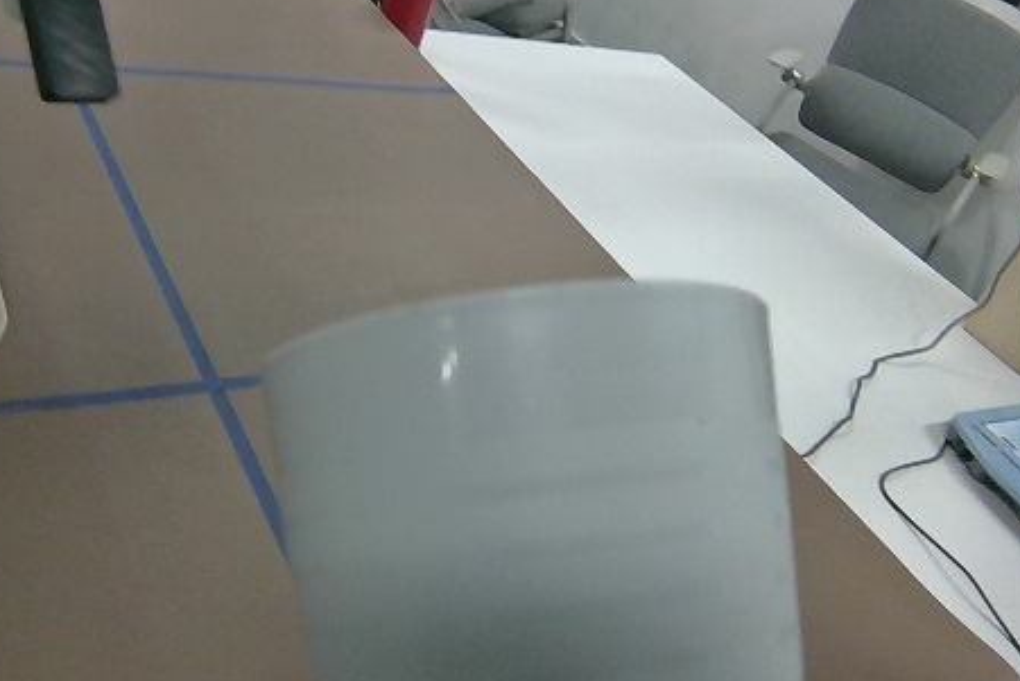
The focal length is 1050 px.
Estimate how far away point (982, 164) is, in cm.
244.0
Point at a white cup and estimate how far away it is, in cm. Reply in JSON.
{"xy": [541, 548], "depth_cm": 11.3}
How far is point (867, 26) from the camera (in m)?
2.580
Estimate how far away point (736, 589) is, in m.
0.119
